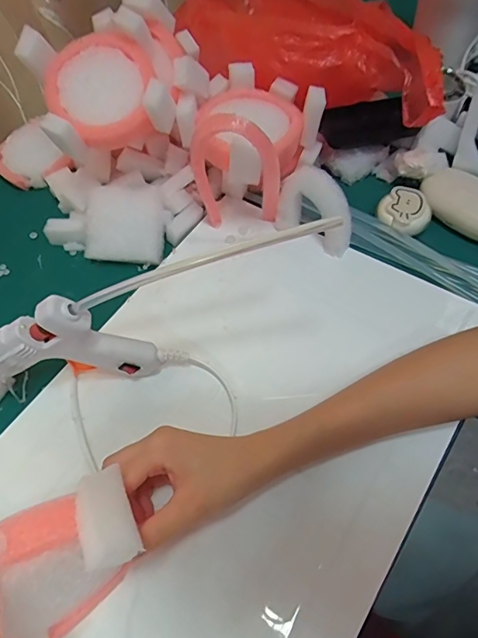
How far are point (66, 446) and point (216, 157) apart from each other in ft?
0.94

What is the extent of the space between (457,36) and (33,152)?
503 millimetres

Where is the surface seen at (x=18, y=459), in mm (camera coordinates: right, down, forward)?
(-178, 114, 372)

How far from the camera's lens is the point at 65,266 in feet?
1.56

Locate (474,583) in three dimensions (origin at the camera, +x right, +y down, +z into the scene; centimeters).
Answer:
(21.7, 24.3, 42.3)

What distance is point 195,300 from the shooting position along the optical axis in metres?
0.43

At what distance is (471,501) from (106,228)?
3.200 ft

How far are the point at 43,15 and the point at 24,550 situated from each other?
2.269 ft

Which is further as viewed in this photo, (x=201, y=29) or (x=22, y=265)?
(x=201, y=29)

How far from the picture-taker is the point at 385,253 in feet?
1.45

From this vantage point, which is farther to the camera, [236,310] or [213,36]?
[213,36]

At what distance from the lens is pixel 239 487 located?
296 millimetres

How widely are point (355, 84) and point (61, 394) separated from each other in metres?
0.41

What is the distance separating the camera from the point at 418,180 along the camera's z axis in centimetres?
47.5

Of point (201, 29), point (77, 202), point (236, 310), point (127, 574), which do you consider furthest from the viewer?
point (201, 29)

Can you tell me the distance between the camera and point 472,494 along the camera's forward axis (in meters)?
1.01

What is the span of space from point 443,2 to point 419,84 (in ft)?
0.57

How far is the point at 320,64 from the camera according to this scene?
0.46m

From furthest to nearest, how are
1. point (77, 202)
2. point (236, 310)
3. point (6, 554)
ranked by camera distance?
point (77, 202) > point (236, 310) > point (6, 554)

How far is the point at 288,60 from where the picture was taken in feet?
1.53

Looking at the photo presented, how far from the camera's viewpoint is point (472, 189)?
1.483 feet

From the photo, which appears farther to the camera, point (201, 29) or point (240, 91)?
point (201, 29)

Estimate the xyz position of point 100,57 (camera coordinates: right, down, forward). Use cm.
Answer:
(-12.6, -23.9, 42.0)
